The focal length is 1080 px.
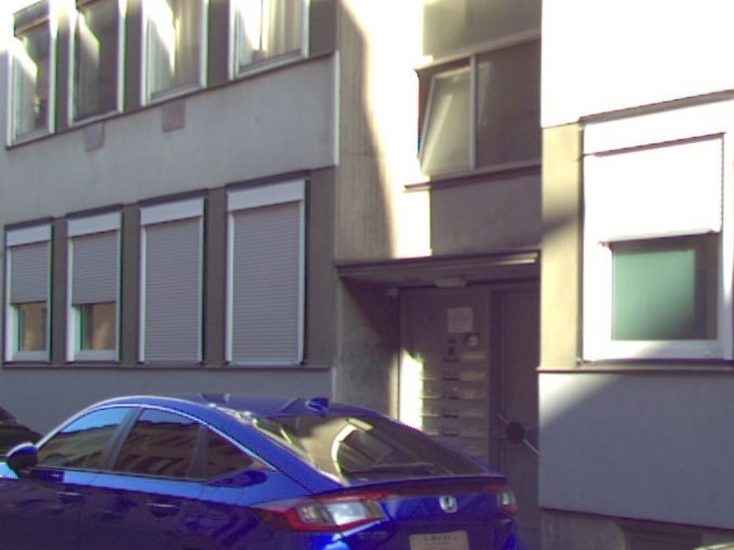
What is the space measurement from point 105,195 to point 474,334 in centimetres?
510

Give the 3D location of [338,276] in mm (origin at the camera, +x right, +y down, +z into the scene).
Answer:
(-218, 17, 9404)

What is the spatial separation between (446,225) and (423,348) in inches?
43.1

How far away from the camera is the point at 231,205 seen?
10548 millimetres

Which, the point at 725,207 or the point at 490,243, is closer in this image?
the point at 725,207

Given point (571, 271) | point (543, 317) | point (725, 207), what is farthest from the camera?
point (543, 317)

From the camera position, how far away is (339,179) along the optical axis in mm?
9475

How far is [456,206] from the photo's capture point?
30.7 feet

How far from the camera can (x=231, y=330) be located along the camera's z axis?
10.5m

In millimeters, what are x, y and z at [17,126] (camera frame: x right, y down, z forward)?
(-4342, -1795, 14360)

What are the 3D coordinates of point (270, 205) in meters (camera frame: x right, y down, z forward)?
(-0.85, -0.61, 10.08)

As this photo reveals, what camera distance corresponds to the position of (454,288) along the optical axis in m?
9.15

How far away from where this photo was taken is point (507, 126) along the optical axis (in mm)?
11024

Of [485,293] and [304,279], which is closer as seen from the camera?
[485,293]

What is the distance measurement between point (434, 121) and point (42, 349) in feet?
18.9

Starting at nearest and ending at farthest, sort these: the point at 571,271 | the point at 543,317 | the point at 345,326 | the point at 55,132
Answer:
the point at 571,271 < the point at 543,317 < the point at 345,326 < the point at 55,132

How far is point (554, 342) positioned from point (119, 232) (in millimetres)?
5573

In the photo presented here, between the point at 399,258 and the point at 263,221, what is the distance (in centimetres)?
132

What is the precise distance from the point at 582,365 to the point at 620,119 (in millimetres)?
1645

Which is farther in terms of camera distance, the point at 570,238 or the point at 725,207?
the point at 570,238

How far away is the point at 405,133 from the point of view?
32.6 ft

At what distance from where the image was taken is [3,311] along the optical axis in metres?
14.0

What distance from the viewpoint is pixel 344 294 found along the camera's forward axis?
940cm
